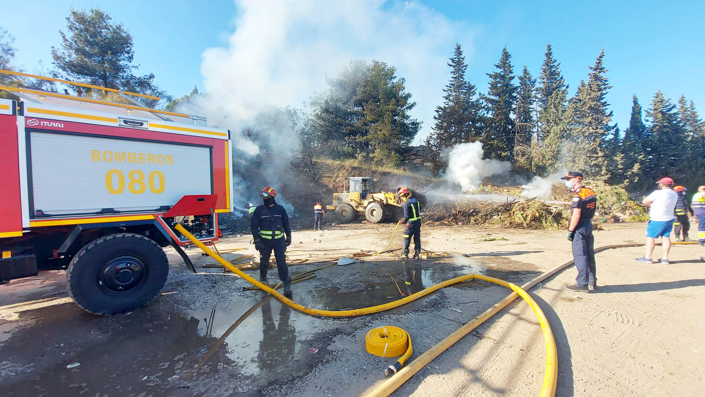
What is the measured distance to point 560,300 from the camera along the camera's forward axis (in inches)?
165

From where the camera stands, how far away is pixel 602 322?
349 centimetres

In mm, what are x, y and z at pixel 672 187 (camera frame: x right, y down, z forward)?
(6726, -224, 6446)

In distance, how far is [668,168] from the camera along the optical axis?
3007 centimetres

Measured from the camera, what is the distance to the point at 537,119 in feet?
114

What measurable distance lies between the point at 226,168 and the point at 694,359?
240 inches

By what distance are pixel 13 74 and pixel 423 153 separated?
96.5 feet

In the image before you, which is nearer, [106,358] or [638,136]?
[106,358]

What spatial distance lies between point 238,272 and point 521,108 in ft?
123

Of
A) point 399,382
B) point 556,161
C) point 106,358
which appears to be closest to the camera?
point 399,382

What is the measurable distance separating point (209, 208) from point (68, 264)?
1.86m

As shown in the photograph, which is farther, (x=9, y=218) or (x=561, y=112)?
(x=561, y=112)

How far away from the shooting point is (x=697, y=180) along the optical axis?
32.2m

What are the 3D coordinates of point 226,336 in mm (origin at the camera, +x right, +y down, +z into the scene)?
(-1397, 1522, 3386)

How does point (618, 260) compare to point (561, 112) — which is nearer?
point (618, 260)

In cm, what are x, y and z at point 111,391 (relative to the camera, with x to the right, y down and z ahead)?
(-194, 154, 246)

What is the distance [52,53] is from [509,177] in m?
38.4

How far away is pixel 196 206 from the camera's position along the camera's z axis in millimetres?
4842

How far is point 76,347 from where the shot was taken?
3171 mm

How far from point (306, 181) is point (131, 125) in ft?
62.8

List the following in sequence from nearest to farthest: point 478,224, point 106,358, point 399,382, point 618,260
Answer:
point 399,382, point 106,358, point 618,260, point 478,224

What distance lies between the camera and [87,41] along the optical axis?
21485 millimetres

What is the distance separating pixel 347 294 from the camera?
4.73 meters
